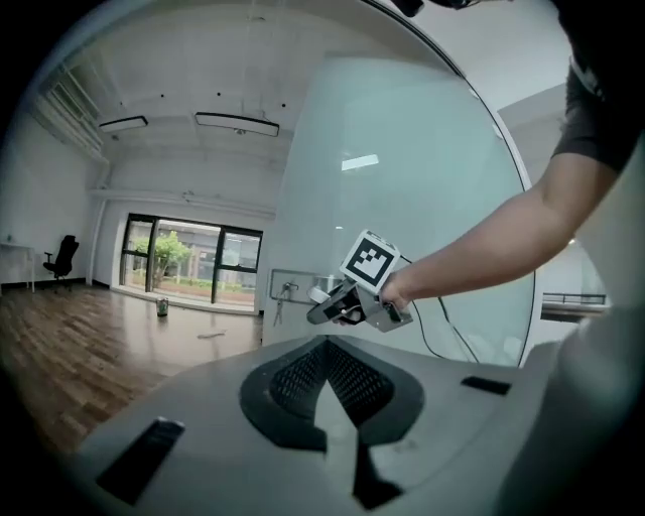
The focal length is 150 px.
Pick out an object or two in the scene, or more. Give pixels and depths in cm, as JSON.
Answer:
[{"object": "door", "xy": [423, 180], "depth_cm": 79.3}]

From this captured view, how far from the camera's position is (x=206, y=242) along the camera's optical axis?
2.906 meters

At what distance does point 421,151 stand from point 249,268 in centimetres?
346.6

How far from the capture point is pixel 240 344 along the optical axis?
172.1 centimetres

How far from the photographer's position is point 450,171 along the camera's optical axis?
0.629m

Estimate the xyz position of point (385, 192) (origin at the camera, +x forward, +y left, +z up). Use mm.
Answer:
(911, -402, 430)

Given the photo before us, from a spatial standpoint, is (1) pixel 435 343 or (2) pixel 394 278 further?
(1) pixel 435 343

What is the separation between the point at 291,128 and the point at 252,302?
3.571 metres

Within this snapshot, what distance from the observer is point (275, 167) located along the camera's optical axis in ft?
9.946

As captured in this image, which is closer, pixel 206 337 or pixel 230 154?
pixel 206 337

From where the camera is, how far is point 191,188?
242.5cm

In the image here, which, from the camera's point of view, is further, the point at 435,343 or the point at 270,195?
the point at 270,195

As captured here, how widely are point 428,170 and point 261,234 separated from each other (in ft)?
10.598

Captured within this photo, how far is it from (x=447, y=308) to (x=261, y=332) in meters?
2.480

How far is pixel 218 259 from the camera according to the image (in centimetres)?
296.3

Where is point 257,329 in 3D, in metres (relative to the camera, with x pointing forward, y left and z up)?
(2.336, 1.131, -1.203)

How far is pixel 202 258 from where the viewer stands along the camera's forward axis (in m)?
2.876

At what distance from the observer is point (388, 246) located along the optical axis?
0.654ft
